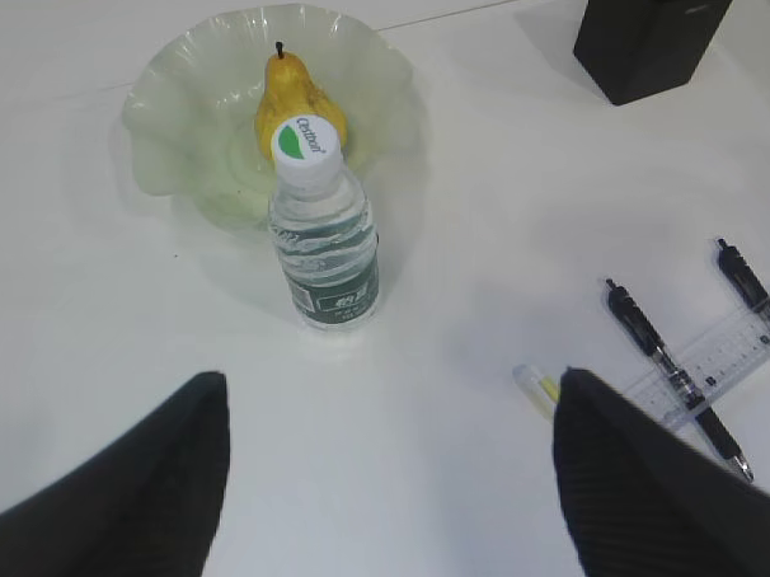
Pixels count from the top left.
What's the sideways correction so the jaws line up with the bottle near (320,217)? In centimeters, please. Left by 3.3 centimetres
How far forward is the ruler near (729,351), measured from the fingertips along where the gripper points? In centimeters, please. 25.9 centimetres
How far must you still advance to be level with the pear near (292,94)? In centimeters, please. 35.1 centimetres
how much to nudge the hand left or right for the ruler near (729,351)
In centimeters, please. Right by 22.4 centimetres
